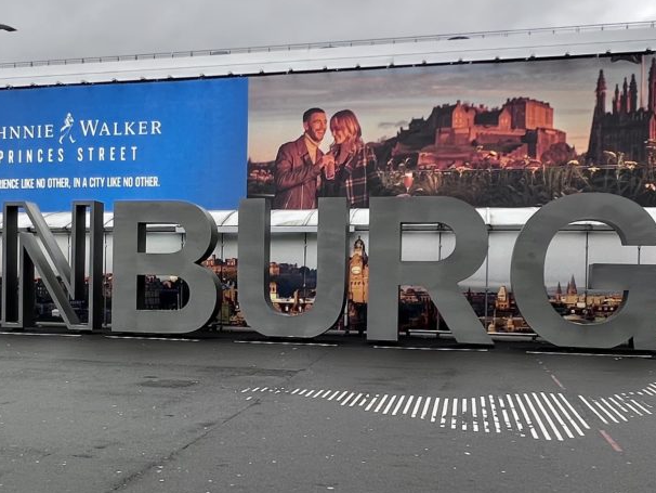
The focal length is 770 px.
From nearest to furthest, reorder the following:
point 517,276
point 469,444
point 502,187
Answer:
1. point 469,444
2. point 517,276
3. point 502,187

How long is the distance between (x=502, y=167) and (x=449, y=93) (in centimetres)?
452

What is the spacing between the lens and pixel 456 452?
689 centimetres

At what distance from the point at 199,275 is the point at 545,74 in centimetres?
2668

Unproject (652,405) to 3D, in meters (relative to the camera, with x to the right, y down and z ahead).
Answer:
(4.00, 1.99, 9.89)

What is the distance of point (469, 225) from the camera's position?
1644cm

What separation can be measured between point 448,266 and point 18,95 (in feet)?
113

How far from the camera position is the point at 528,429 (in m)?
8.06

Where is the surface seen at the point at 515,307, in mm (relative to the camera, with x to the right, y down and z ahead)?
(4467, 1486, 18973)

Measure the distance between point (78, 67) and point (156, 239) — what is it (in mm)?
26373

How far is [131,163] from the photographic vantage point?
137 feet

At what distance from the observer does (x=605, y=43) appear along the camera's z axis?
126 feet

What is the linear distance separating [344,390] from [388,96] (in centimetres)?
3112

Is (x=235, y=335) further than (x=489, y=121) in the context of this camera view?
No

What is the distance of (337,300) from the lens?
16.8 m

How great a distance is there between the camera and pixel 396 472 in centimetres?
610

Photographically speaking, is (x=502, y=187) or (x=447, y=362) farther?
(x=502, y=187)

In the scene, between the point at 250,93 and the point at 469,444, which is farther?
the point at 250,93

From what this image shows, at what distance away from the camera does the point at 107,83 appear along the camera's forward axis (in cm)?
4220

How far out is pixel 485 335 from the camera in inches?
650

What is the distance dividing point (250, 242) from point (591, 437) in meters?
10.7

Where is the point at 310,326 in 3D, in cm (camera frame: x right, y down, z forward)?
(-41, 178, 1700)

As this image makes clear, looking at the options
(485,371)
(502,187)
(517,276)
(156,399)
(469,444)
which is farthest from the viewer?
(502,187)
